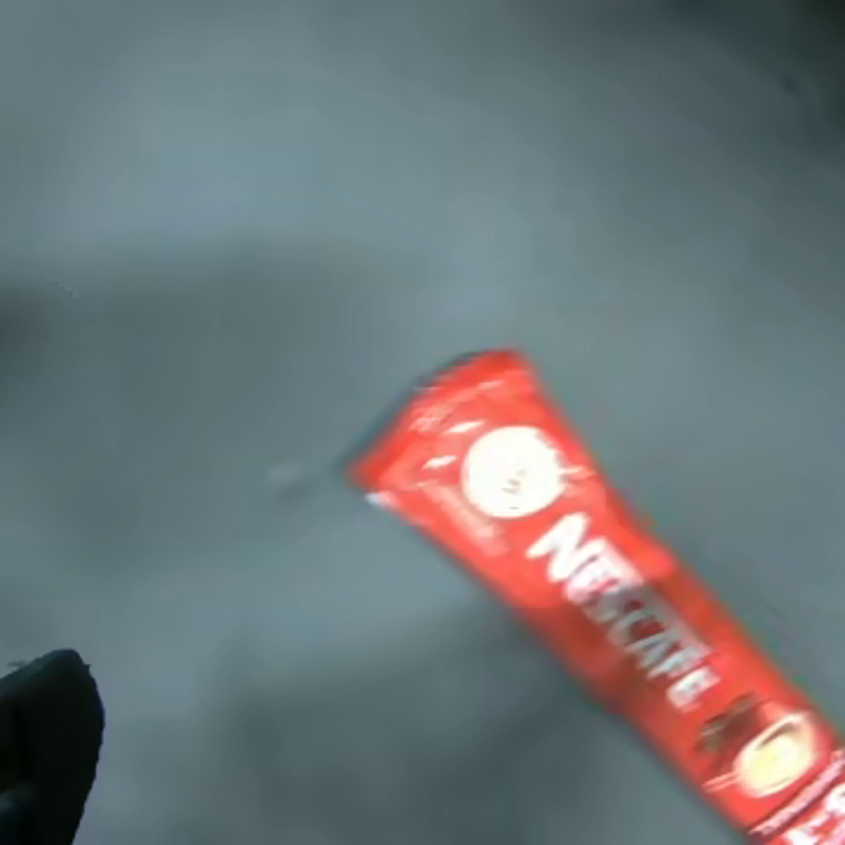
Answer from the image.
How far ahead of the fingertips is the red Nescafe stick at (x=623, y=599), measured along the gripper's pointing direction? Approximately 4.6 centimeters.
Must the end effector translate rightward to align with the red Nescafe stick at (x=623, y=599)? yep
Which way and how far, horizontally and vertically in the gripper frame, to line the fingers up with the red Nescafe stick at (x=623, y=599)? 2.5 centimeters to the right, then 2.3 centimeters down.
